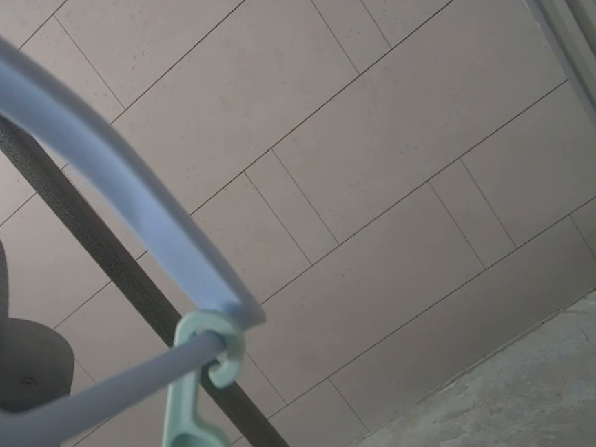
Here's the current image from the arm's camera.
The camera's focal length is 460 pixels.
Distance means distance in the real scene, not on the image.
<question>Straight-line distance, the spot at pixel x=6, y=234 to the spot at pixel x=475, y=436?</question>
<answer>about 0.535 metres</answer>
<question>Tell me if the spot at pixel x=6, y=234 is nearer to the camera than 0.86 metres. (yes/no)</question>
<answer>yes</answer>
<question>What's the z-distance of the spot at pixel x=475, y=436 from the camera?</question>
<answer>about 0.499 metres</answer>
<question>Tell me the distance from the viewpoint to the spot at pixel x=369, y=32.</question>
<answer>about 0.508 metres</answer>
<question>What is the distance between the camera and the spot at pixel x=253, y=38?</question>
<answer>about 0.491 metres</answer>
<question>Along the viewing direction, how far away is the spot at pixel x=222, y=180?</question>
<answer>about 0.523 metres</answer>
